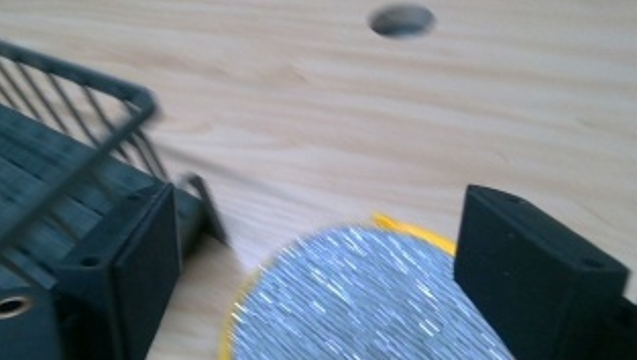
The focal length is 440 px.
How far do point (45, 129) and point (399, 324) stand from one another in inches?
9.67

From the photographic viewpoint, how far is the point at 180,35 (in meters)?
0.39

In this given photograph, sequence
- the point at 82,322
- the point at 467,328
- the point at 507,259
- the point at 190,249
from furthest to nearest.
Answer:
the point at 190,249 > the point at 467,328 > the point at 507,259 > the point at 82,322

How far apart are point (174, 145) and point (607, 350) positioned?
266 mm

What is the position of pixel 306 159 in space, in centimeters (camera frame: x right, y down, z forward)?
(-0.8, -1.2, 27.0)

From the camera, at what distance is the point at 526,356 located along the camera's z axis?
84mm

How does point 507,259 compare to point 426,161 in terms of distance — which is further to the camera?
point 426,161

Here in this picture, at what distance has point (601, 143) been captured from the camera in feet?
0.84

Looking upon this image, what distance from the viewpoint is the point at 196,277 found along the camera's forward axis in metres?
0.22

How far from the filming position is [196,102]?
1.054 ft

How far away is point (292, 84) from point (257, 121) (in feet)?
0.14

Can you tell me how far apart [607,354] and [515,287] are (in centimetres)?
1.7

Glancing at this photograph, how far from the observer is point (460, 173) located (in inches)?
9.87

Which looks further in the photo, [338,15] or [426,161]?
[338,15]

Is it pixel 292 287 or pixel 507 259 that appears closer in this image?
pixel 507 259

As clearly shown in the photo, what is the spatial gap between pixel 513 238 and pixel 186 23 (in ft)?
1.26

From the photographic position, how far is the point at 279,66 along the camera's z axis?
33.8 cm

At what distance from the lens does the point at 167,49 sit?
14.78 inches

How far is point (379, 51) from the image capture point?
1.103ft

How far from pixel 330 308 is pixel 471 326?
51 mm

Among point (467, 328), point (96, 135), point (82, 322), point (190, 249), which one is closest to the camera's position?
point (82, 322)

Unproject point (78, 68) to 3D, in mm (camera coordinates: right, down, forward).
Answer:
(-101, -47, 179)

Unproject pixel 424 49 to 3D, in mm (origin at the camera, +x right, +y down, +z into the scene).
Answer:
(75, -94, 331)
